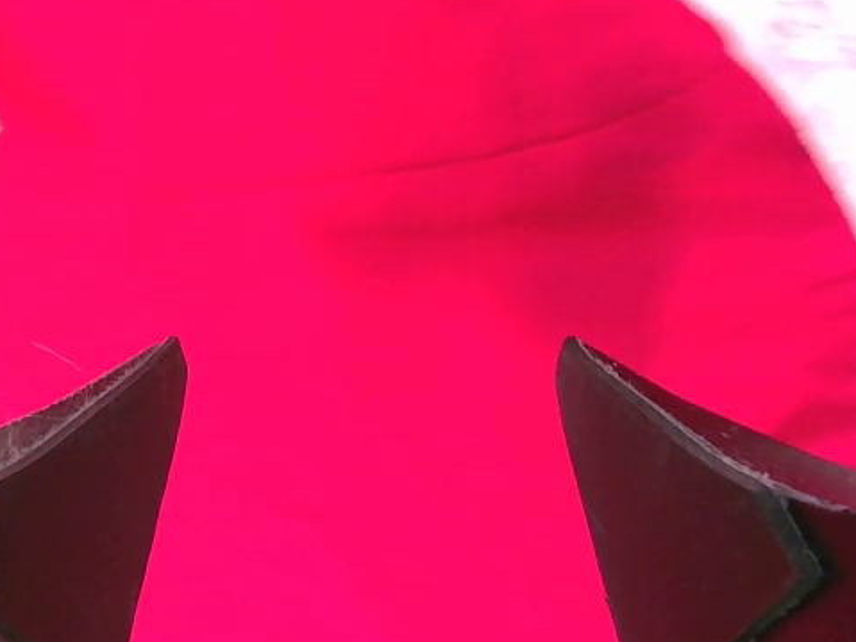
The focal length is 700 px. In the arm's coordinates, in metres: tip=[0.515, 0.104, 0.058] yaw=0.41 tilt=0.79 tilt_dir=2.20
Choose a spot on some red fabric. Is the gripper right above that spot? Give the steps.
Red fabric: at (367, 122)
Spot straight below the gripper: (404, 323)
Error right in the picture ~ -0.009 m
Error up in the picture ~ 0.055 m
Picture right, in the arm's axes = (cos(yaw), sin(yaw)) = (cos(0.41), sin(0.41)) = (0.917, 0.399)
Picture up, in the arm's axes = (-sin(yaw), cos(yaw)) = (-0.399, 0.917)
Move = error right * picture right + error up * picture up = -0.009 * (0.917, 0.399) + 0.055 * (-0.399, 0.917) = (-0.030, 0.047) m
Goal = tip + move = (0.515, 0.104) + (-0.030, 0.047) = (0.485, 0.151) m
Length of the move = sqrt((-0.030)**2 + 0.047**2) = 0.056 m
Lined up (within 0.02 m)? 0.056 >= 0.02, so no
